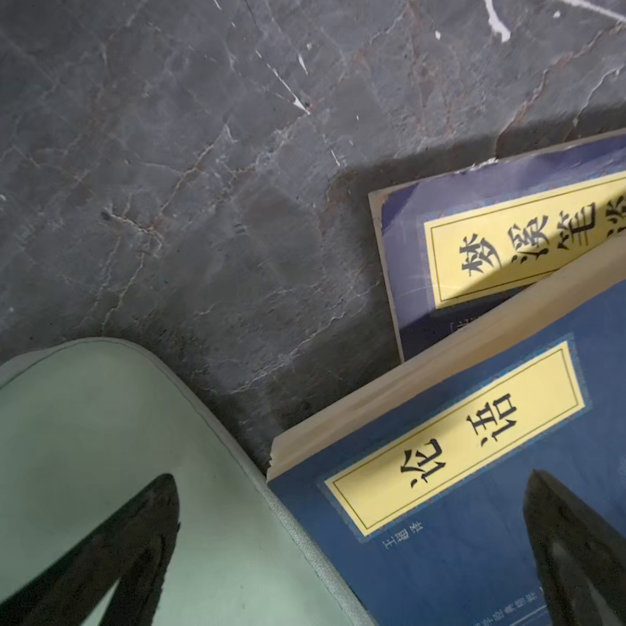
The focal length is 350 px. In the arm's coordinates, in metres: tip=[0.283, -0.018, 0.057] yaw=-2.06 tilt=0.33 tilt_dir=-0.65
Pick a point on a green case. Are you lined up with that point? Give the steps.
Green case: at (70, 460)
Where the gripper would land: (346, 454)
Offset right in the image ≈ -0.080 m
Offset up in the image ≈ 0.005 m
Image right, in the arm's axes = (cos(yaw), sin(yaw)) = (cos(-2.06), sin(-2.06)) = (-0.470, -0.883)
Image up, in the arm's axes = (-sin(yaw), cos(yaw)) = (0.883, -0.470)
Move = offset right * image right + offset up * image up = -0.080 * (-0.470, -0.883) + 0.005 * (0.883, -0.470) = (0.042, 0.068) m
New position = tip + move = (0.283, -0.018) + (0.042, 0.068) = (0.325, 0.050) m
Length of the move = sqrt(0.042^2 + 0.068^2) = 0.080 m
Lined up (within 0.02 m)? 0.080 >= 0.02, so no
